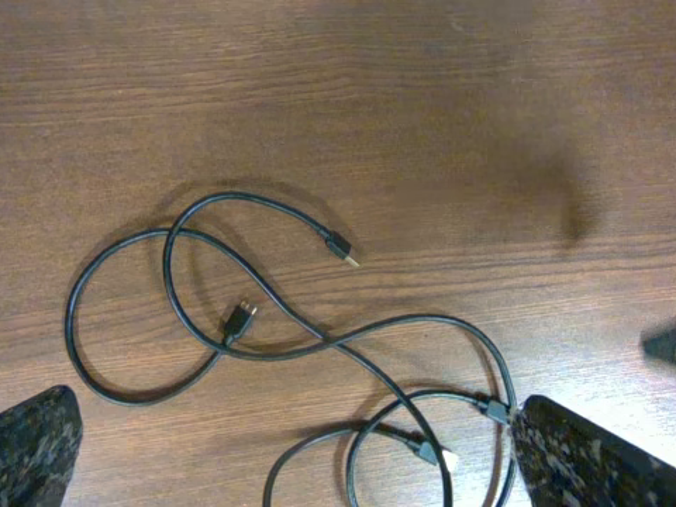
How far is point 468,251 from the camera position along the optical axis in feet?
1.217

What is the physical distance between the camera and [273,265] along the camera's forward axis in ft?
1.136

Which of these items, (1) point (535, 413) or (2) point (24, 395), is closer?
(1) point (535, 413)

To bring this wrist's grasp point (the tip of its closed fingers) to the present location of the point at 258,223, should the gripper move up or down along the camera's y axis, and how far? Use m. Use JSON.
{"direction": "up", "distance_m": 0.057}

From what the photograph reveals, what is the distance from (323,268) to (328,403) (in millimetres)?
102

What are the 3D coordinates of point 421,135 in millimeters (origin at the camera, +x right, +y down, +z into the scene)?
(67, -95, 373)

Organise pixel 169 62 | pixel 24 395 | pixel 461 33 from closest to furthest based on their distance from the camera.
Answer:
pixel 24 395 < pixel 169 62 < pixel 461 33

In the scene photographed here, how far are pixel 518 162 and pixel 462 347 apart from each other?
0.517ft

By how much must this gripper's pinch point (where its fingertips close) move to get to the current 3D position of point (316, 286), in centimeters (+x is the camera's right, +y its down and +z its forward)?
(-1.0, -0.9, 25.5)

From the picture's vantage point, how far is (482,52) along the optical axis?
0.388m

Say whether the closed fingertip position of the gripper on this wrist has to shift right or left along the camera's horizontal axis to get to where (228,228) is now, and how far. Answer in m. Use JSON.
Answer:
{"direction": "left", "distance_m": 0.076}

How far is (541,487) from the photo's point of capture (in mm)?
90

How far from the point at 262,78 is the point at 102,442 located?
0.980 feet

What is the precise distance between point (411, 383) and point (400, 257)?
0.321 feet

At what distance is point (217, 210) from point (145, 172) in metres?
0.061

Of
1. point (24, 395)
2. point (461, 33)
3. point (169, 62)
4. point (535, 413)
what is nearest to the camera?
point (535, 413)

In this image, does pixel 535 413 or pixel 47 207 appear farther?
pixel 47 207

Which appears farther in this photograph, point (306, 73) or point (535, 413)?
point (306, 73)

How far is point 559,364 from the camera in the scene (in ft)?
1.231

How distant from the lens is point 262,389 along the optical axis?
33.7 cm

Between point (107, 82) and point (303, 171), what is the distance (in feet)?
0.541

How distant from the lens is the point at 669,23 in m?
0.418

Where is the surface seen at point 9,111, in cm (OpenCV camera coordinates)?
(-24.7, -10.6, 32.5)

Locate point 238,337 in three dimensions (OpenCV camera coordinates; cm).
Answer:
(-7.4, 6.2, 33.5)

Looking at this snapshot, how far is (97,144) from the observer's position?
33.3cm

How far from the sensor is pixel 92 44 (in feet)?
1.112

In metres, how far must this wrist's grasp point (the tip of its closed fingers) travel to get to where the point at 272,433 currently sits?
0.264
